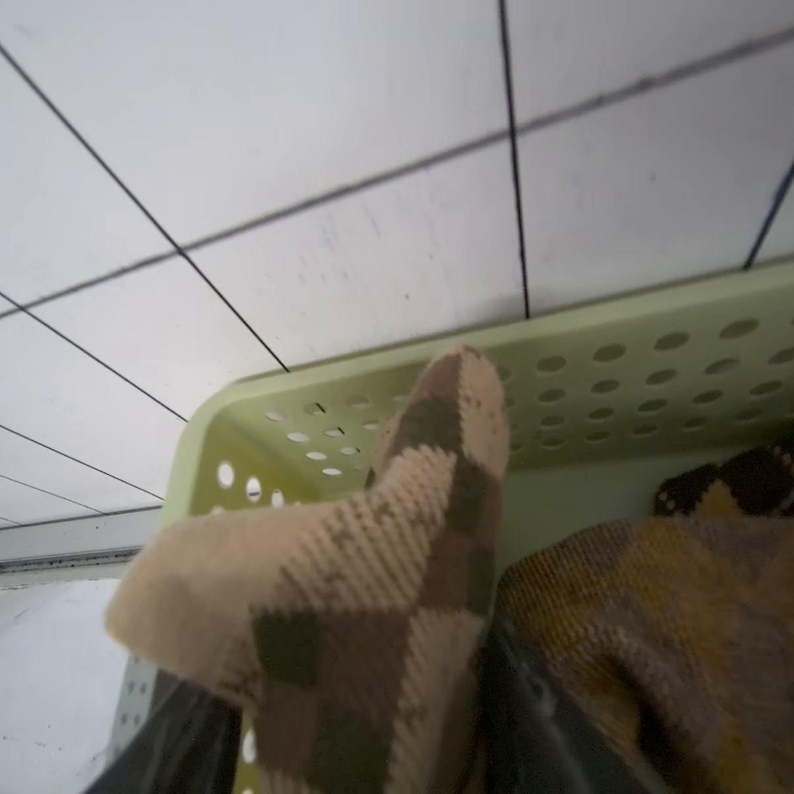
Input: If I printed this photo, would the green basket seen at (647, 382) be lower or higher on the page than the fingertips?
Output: higher
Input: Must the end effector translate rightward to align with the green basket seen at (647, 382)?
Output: yep
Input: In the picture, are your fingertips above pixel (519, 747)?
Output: yep
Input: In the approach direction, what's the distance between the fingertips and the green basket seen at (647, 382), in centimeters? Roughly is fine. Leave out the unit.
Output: 6
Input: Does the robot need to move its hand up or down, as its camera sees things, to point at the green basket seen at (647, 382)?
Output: up
